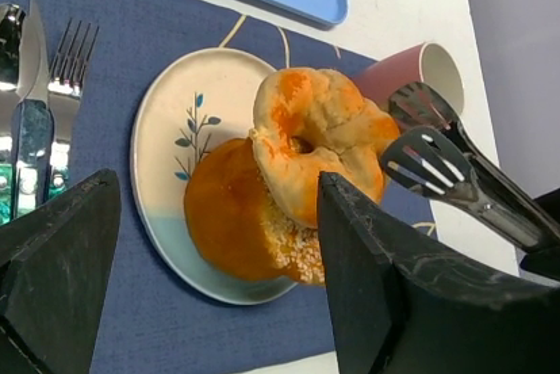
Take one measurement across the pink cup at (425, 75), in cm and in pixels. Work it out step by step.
True size ≈ 9.7 cm
Opposite edges: (363, 72), (460, 78)
Apparent size = √((460 - 363)² + (78 - 72)²) = 97 px
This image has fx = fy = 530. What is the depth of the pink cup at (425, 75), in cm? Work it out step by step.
Distance = focal length · true size / apparent size = 530 · 9.7 / 97 = 53.0 cm
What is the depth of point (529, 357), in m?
0.048
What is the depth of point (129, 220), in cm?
36.7
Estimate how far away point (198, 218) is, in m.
0.384
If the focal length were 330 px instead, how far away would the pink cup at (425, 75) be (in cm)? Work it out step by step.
Distance = focal length · true size / apparent size = 330 · 9.7 / 97 = 33.0 cm
